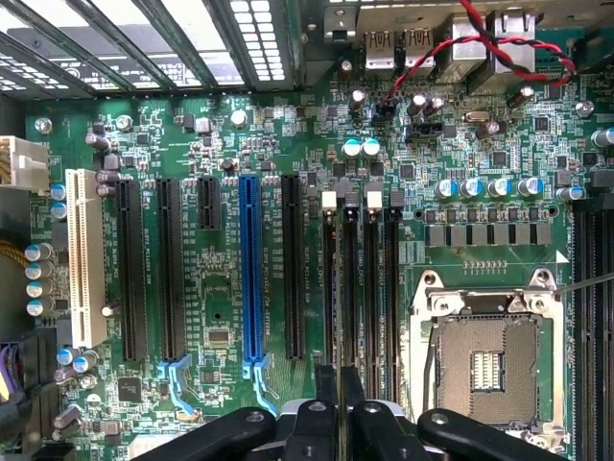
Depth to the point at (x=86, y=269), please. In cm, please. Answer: Approximately 18.0 centimetres.
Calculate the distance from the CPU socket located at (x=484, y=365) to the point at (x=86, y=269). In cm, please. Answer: Approximately 20.2 centimetres.
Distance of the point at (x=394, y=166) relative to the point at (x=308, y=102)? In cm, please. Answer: Approximately 5.4 centimetres.
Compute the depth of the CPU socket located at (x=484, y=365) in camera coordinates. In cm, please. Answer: Approximately 18.9 centimetres.
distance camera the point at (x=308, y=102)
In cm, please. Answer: Approximately 18.9 centimetres.
